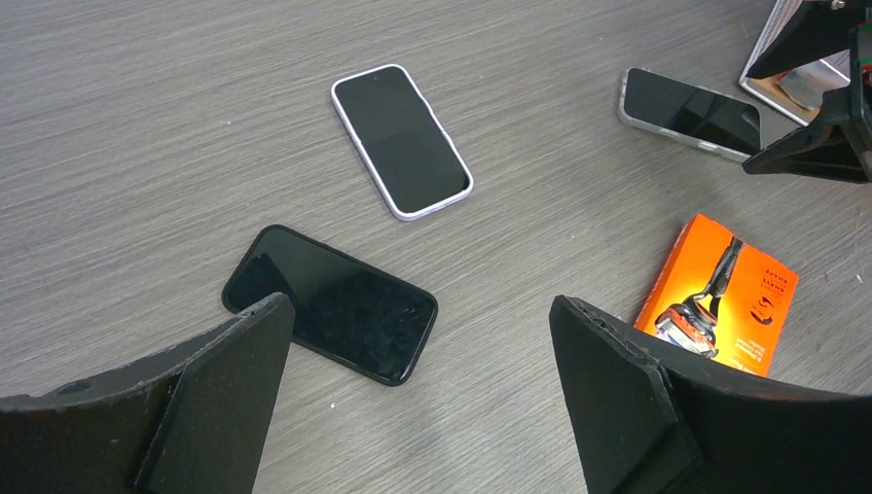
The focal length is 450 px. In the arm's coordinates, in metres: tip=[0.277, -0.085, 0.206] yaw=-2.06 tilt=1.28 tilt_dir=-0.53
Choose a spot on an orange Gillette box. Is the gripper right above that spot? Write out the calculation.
Orange Gillette box: pixel (716, 308)
Spot straight below the gripper: (399, 376)
Offset right in the image ≈ 0.256 m
Offset up in the image ≈ 0.054 m
Image right, in the arm's axes = (cos(yaw), sin(yaw)) = (cos(-2.06), sin(-2.06)) = (-0.470, -0.883)
Image up, in the arm's axes = (-sin(yaw), cos(yaw)) = (0.883, -0.470)
Move = offset right × image right + offset up × image up = 0.256 × (-0.470, -0.883) + 0.054 × (0.883, -0.470) = (-0.073, -0.251) m
Target = tip + move = (0.277, -0.085) + (-0.073, -0.251) = (0.204, -0.336) m
Length of the move = √((-0.073)² + (-0.251)²) = 0.261 m
Lined up (within 0.02 m)? 0.261 ≥ 0.02, so no
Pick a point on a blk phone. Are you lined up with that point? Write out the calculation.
Blk phone: pixel (364, 319)
Spot straight below the gripper: (399, 376)
Offset right in the image ≈ -0.027 m
Offset up in the image ≈ 0.040 m
Image right, in the arm's axes = (cos(yaw), sin(yaw)) = (cos(-2.06), sin(-2.06)) = (-0.470, -0.883)
Image up, in the arm's axes = (-sin(yaw), cos(yaw)) = (0.883, -0.470)
Move = offset right × image right + offset up × image up = -0.027 × (-0.470, -0.883) + 0.040 × (0.883, -0.470) = (0.048, 0.005) m
Target = tip + move = (0.277, -0.085) + (0.048, 0.005) = (0.325, -0.080) m
Length of the move = √(0.048² + 0.005²) = 0.048 m
Lined up (within 0.02 m)? 0.048 ≥ 0.02, so no
